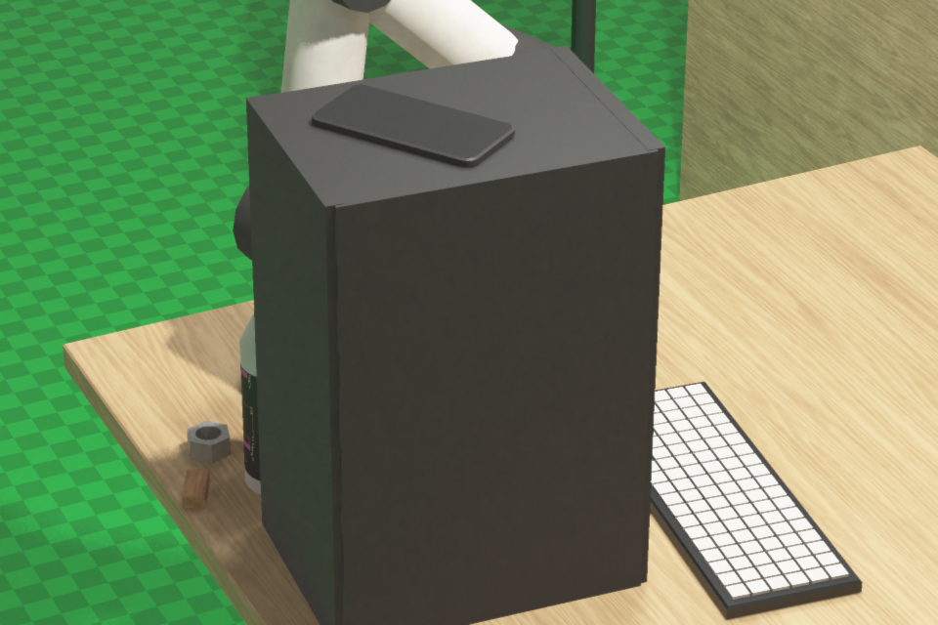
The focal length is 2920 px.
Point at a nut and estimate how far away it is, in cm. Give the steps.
Pixel: (208, 441)
Edge pixels: (188, 441), (230, 441)
Span in pixels = 230 - 188 = 42 px
Real span ≈ 4.0 cm
Distance from the camera = focal length × real span / span in pixels = 2920 × 4.0 / 42 = 278.1 cm
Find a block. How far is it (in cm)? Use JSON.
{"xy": [195, 488], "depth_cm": 270.2}
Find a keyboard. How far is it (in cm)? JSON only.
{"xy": [736, 512], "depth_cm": 267.3}
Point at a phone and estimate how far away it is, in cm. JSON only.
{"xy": [413, 125], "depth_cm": 239.9}
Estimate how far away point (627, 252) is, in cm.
241.6
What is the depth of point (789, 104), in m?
4.135
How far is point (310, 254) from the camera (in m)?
2.359
